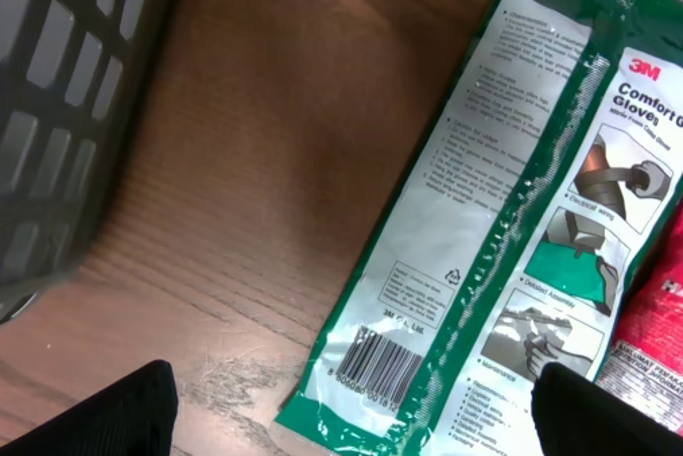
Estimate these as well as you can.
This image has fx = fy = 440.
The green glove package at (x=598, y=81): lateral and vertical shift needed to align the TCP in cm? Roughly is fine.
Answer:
13 to the right / 5 up
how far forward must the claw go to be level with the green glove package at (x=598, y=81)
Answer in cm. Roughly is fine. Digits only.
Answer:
16
